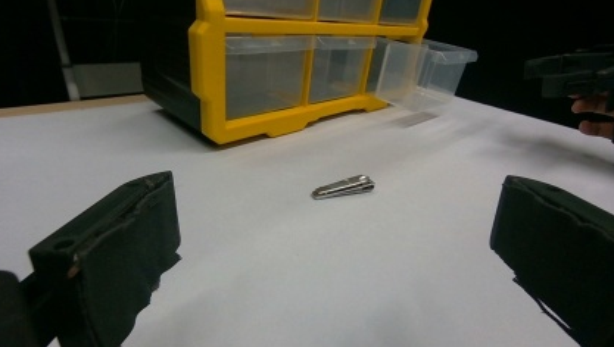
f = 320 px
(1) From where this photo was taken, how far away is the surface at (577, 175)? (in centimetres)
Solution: Its depth is about 36.6 centimetres.
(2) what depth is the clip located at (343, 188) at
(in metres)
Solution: Roughly 0.271 metres from the viewpoint.
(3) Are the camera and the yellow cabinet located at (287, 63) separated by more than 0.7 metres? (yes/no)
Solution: no
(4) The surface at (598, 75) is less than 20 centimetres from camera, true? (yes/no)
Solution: no
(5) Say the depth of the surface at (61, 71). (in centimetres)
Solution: The camera is 144.5 centimetres from the surface at (61, 71).
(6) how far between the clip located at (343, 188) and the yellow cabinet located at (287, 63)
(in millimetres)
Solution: About 162 millimetres, straight-line.
